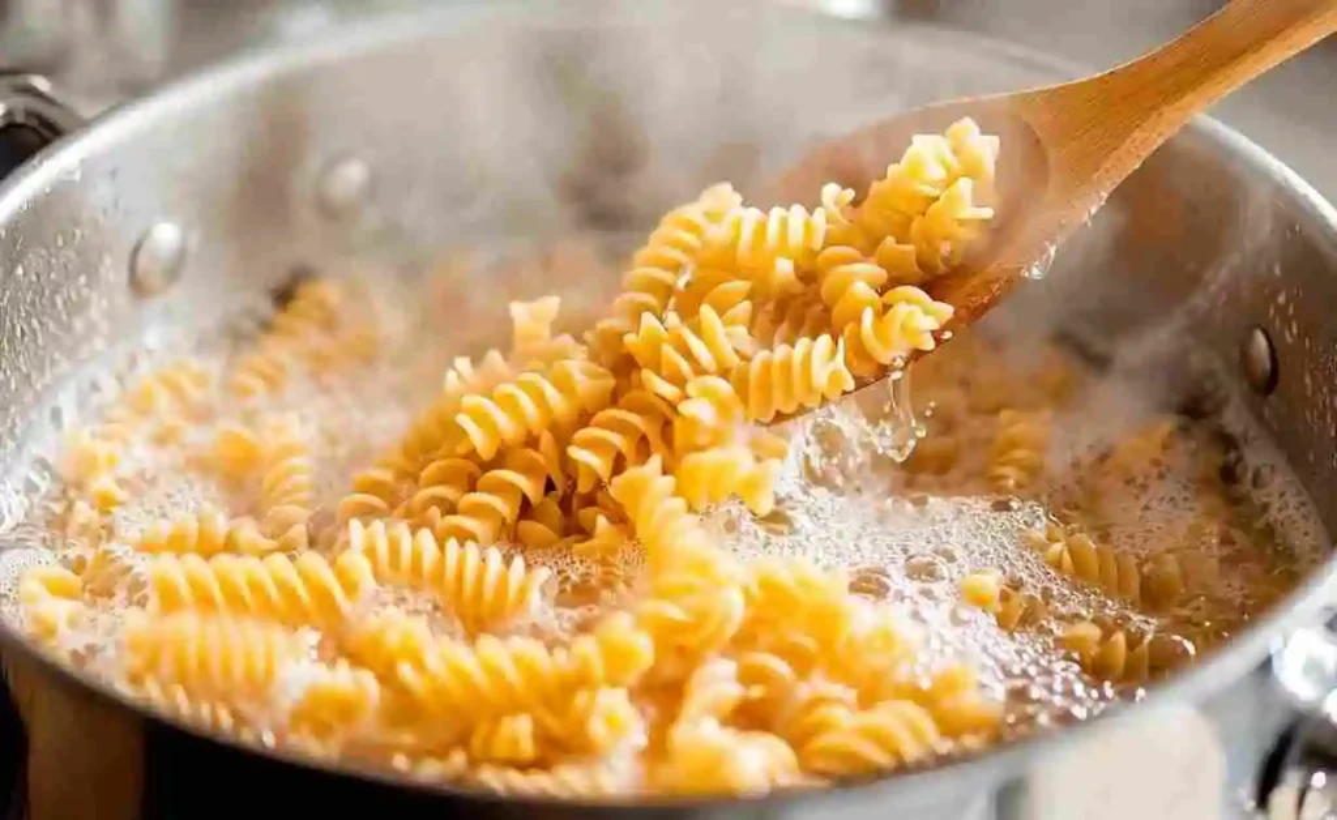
Q1. Give an estimate of the overall length of the spiral pasta piece at (263, 585).
A1. 4.0 cm

Q2. the spiral pasta piece at (263, 585) how wide
A2. 1.0 cm

Q3. what is distance of the spiral pasta piece at (263, 585) to the camera
A3. 44.8 cm

